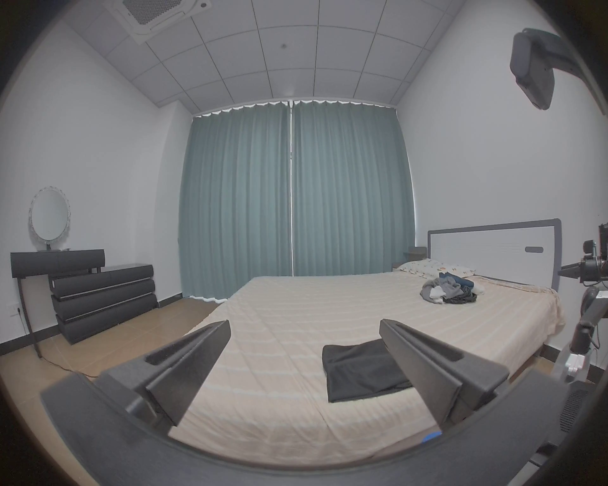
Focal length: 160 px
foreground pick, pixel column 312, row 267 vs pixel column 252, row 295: pixel column 252, row 295
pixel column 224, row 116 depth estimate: 201 cm
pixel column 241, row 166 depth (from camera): 202 cm
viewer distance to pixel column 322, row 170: 202 cm
